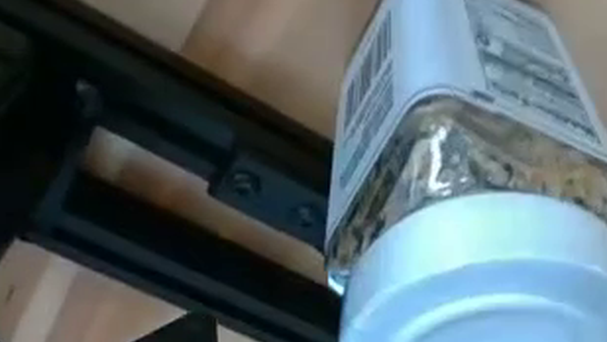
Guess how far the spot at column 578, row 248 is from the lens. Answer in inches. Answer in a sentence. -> From the viewpoint of this photo, the spot at column 578, row 248 is 3.2 inches away.
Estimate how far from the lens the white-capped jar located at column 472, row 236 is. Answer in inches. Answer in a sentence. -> The distance from the camera to the white-capped jar located at column 472, row 236 is 3.2 inches.
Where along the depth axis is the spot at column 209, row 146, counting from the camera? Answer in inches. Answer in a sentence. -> The spot at column 209, row 146 is at a depth of 7.2 inches.
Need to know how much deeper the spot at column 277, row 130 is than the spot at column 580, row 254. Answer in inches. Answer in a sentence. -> The distance from the camera to the spot at column 277, row 130 minus the distance to the spot at column 580, row 254 comes out to 4.3 inches.
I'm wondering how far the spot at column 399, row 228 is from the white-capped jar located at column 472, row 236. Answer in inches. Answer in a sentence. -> The white-capped jar located at column 472, row 236 and the spot at column 399, row 228 sit about 0.4 inches from each other.
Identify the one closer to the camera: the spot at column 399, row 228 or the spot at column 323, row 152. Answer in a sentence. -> Depth-wise, of the spot at column 399, row 228 and the spot at column 323, row 152, the nearer is the spot at column 399, row 228.
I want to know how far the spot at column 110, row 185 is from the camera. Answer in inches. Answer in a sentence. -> Measured from the camera, the spot at column 110, row 185 is 8.5 inches away.
